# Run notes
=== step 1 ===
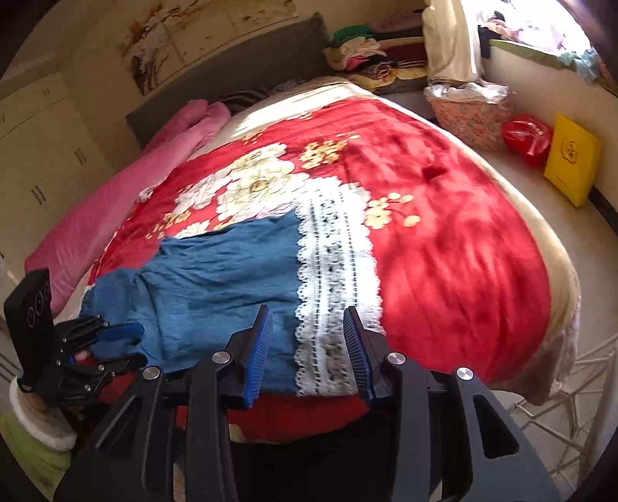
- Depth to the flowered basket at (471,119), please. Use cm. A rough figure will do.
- About 91 cm.
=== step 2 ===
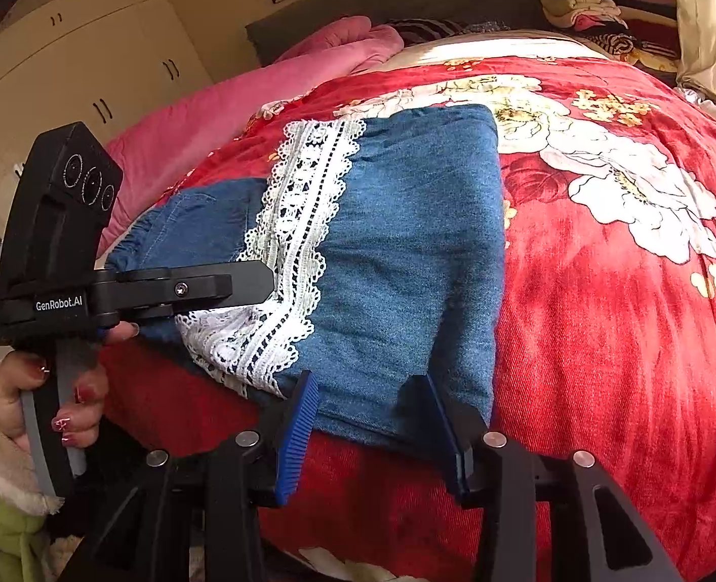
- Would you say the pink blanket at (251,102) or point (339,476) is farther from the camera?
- The pink blanket at (251,102).
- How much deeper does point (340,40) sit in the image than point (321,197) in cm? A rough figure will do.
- About 91 cm.
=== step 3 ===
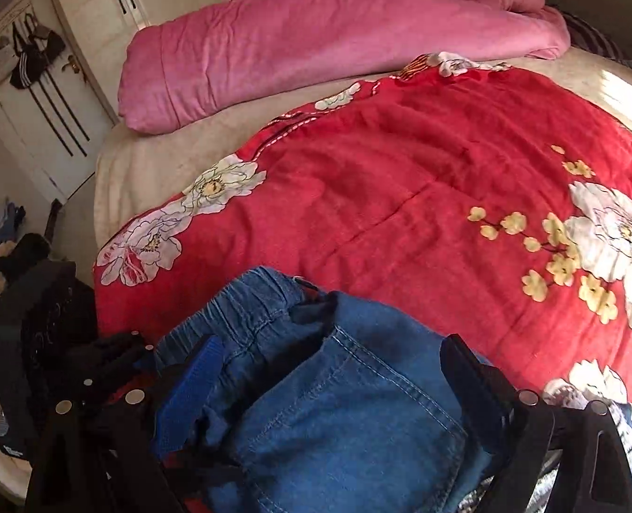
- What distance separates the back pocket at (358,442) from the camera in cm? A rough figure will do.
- About 12 cm.
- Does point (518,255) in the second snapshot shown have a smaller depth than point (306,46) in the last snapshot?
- Yes.
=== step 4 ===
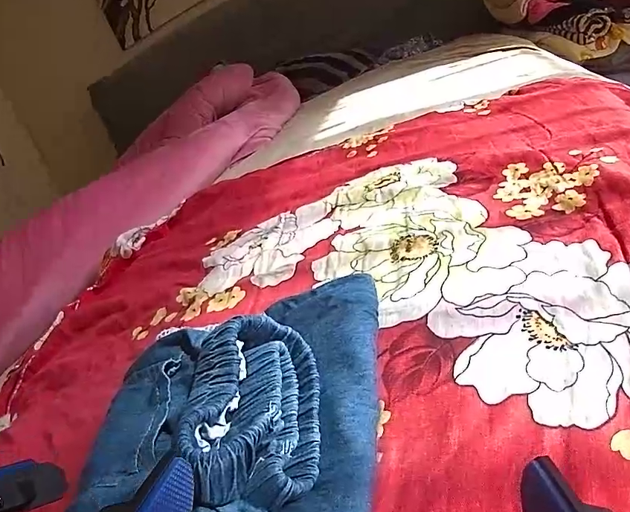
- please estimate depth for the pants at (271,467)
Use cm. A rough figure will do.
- About 18 cm.
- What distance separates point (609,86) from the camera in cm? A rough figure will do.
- About 50 cm.
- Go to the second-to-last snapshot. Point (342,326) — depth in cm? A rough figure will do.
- About 13 cm.
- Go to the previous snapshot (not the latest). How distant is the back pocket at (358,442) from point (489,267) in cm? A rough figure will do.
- About 15 cm.
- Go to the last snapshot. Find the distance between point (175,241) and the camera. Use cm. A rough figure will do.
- About 68 cm.
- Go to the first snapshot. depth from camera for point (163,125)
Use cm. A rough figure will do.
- About 177 cm.
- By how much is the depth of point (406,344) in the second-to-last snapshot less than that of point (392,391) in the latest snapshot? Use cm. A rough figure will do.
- 10 cm.
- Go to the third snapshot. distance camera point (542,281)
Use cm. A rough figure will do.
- About 16 cm.
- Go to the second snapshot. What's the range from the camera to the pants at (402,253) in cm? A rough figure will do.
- About 14 cm.
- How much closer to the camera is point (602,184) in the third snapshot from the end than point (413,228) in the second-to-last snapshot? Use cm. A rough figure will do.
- 7 cm.
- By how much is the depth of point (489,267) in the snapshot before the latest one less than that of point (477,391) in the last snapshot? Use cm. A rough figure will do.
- 3 cm.
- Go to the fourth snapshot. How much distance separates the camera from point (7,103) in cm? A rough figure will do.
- About 251 cm.
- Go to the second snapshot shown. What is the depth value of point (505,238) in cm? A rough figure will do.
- About 13 cm.
